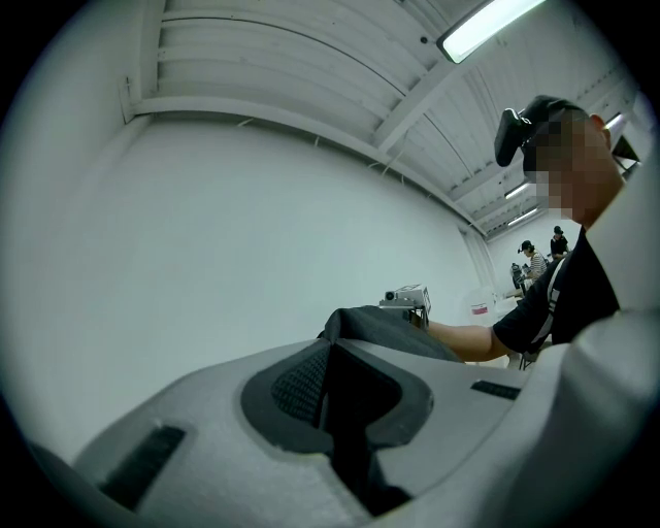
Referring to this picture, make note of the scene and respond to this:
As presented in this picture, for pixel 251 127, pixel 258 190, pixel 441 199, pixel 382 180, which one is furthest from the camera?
pixel 441 199

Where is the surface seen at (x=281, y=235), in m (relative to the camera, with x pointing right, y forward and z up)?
(-0.221, 0.672, 0.126)

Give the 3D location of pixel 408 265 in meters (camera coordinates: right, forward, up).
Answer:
(0.579, 1.078, -0.013)

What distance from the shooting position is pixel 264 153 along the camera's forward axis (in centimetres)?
81.1

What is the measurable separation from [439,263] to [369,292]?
3.518 ft

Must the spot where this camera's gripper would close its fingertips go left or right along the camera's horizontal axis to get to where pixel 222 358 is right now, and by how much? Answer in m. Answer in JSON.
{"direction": "left", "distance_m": 0.356}

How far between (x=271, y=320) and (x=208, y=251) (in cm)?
35.2

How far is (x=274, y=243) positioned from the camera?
2.109 feet

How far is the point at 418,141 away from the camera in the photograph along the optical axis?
127.7cm

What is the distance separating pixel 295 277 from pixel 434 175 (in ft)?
7.789

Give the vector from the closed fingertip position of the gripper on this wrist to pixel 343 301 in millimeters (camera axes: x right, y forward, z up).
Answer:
(54, 590, -121)

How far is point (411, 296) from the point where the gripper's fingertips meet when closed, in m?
0.258

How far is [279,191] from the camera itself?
0.761m

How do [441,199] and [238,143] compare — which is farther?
[441,199]

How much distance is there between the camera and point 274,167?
80.9 cm

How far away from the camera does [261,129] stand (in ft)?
2.904

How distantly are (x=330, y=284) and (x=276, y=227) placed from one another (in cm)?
35.6

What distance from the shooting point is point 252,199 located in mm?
665

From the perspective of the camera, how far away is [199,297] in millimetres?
429

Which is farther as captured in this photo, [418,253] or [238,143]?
[418,253]

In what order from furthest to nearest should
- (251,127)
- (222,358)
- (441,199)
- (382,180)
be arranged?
(441,199), (382,180), (251,127), (222,358)

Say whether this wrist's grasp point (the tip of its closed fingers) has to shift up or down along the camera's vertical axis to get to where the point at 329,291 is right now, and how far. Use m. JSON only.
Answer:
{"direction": "down", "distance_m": 0.070}

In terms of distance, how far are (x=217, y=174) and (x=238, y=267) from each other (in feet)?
1.692

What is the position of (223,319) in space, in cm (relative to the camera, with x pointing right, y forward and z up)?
(-35.9, 44.5, -18.6)

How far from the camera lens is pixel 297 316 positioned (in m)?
0.576

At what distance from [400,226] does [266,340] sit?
4.073 ft
